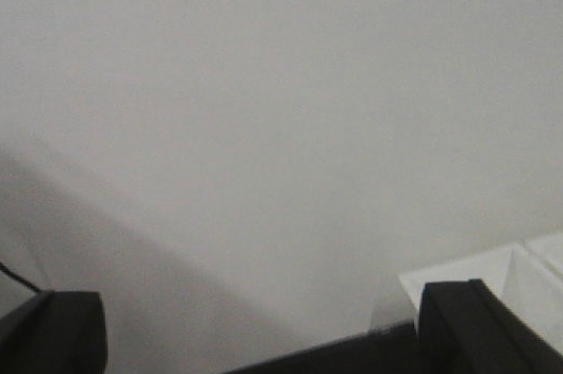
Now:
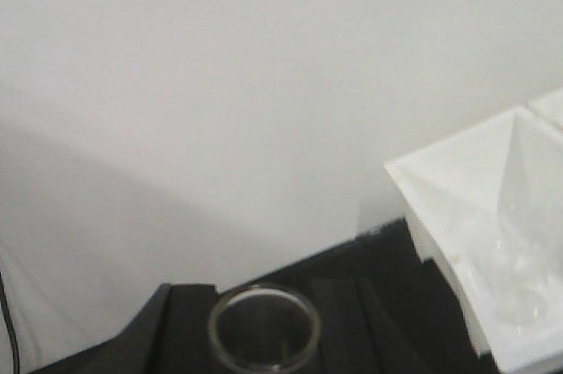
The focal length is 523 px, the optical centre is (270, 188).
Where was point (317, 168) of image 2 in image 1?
[341, 268]
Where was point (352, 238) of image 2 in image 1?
[365, 334]
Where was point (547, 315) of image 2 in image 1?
out of view
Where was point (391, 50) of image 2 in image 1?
[413, 180]
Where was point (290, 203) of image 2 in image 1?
[313, 295]
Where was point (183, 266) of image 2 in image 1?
[212, 338]
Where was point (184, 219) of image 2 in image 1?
[220, 296]
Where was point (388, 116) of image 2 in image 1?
[406, 233]
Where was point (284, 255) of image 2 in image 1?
[302, 341]
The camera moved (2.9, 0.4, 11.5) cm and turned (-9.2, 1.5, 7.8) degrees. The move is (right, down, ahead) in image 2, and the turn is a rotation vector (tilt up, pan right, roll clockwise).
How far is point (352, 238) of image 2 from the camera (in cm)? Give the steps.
Same point in image 1: (365, 334)
Lens distortion: small
With the camera's turn undone = (365, 334) rotated by (9.2, -1.5, -7.8) degrees = (361, 234)
Shift in x = 361 - 352 = 9 px, too small to triangulate
Depth ≈ 68.1 cm
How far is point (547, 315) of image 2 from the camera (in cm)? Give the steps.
Same point in image 1: out of view, so can't triangulate
Depth ≈ 46.5 cm
